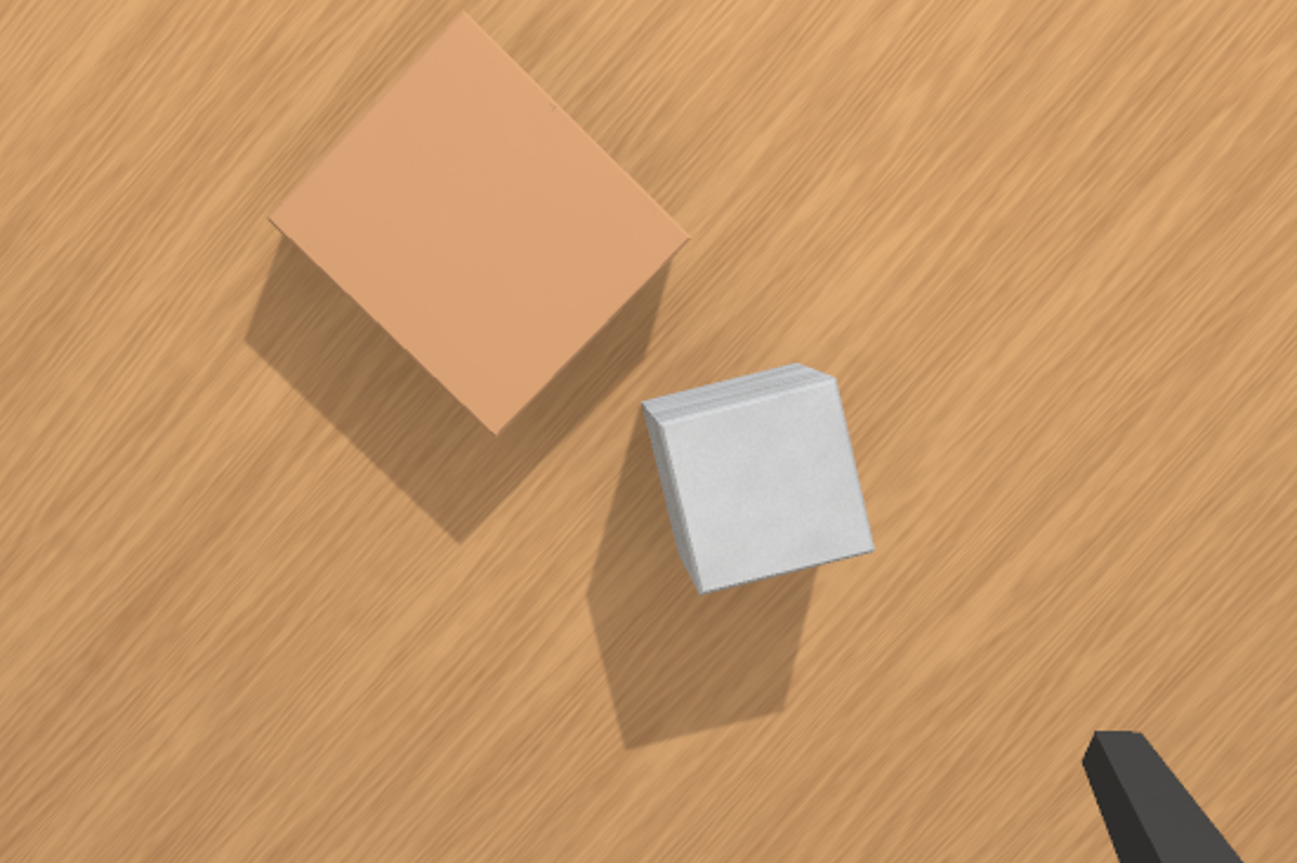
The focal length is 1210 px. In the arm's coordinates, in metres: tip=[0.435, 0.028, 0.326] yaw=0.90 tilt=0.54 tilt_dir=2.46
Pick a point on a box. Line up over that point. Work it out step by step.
Box: pixel (479, 225)
Spot straight below the gripper: (527, 414)
Gap right in the image ≈ -0.012 m
Gap up in the image ≈ 0.054 m
Image right, in the arm's axes = (cos(yaw), sin(yaw)) = (cos(0.90), sin(0.90)) = (0.622, 0.783)
Image up, in the arm's axes = (-sin(yaw), cos(yaw)) = (-0.783, 0.622)
Move = gap right × image right + gap up × image up = -0.012 × (0.622, 0.783) + 0.054 × (-0.783, 0.622) = (-0.050, 0.024) m
New position = tip + move = (0.435, 0.028) + (-0.050, 0.024) = (0.385, 0.052) m
Distance to move = √((-0.050)² + 0.024²) = 0.055 m
Already lined up (within 0.02 m)? 0.055 ≥ 0.02, so no
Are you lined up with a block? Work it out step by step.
Block: pixel (758, 477)
Spot straight below the gripper: (527, 414)
Gap right in the image ≈ 0.059 m
Gap up in the image ≈ -0.011 m
Image right, in the arm's axes = (cos(yaw), sin(yaw)) = (cos(0.90), sin(0.90)) = (0.622, 0.783)
Image up, in the arm's axes = (-sin(yaw), cos(yaw)) = (-0.783, 0.622)
Move = gap right × image right + gap up × image up = 0.059 × (0.622, 0.783) + (-0.011) × (-0.783, 0.622) = (0.045, 0.039) m
New position = tip + move = (0.435, 0.028) + (0.045, 0.039) = (0.480, 0.067) m
Distance to move = √(0.045² + 0.039²) = 0.060 m
Lined up (within 0.02 m)? 0.060 ≥ 0.02, so no
